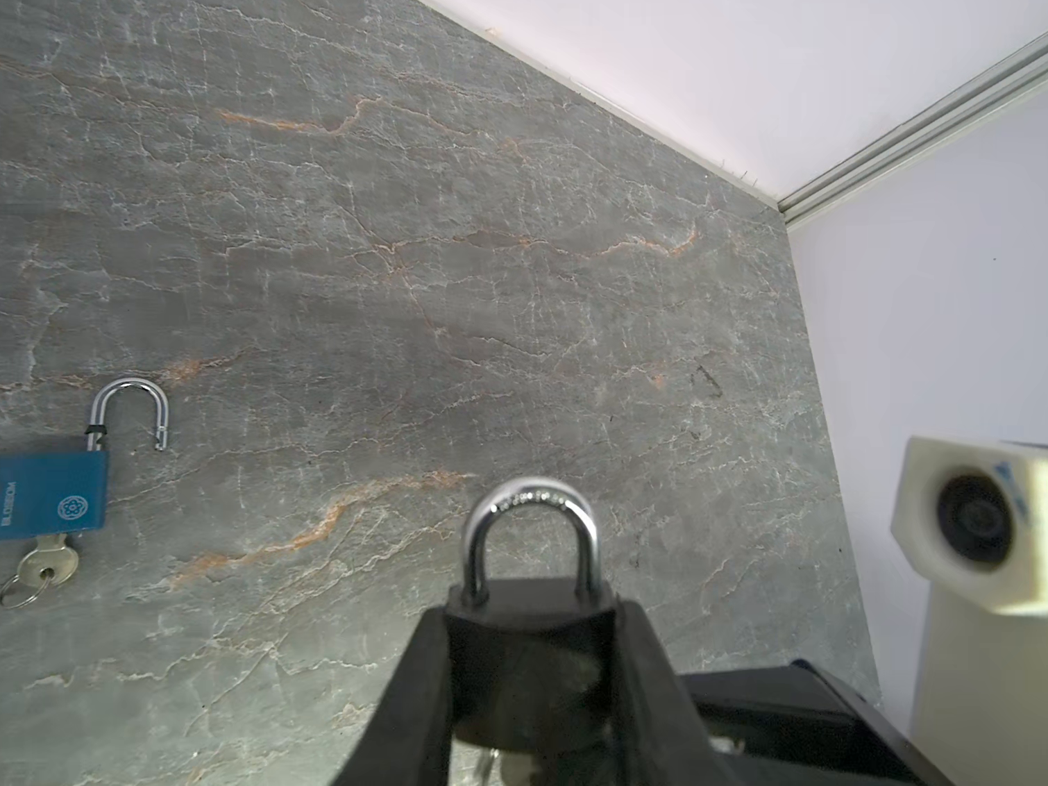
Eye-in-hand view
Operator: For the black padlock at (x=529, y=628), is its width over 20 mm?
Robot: yes
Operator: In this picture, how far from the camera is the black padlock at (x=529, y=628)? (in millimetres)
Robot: 82
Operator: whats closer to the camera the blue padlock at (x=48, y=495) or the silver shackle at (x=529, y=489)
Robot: silver shackle
